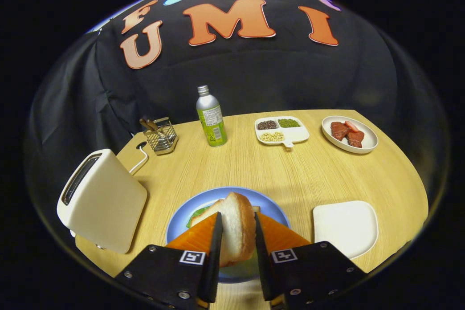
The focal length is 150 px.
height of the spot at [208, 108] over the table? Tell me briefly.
Its height is 0.139 m.

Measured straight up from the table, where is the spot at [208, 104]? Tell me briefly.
Its height is 0.151 m.

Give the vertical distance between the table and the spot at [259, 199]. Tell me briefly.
Its height is 0.021 m.

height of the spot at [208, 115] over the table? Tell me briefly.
It's 0.119 m up.

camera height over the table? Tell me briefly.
The camera is at 0.259 m.

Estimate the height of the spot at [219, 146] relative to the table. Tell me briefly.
Its height is 0.000 m.

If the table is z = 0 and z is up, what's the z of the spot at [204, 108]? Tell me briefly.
It's 0.141 m up.

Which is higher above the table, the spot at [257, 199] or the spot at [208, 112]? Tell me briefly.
It's the spot at [208, 112].

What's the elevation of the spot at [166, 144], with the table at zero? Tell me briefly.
It's 0.034 m up.

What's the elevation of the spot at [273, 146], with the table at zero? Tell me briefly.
Its height is 0.000 m.

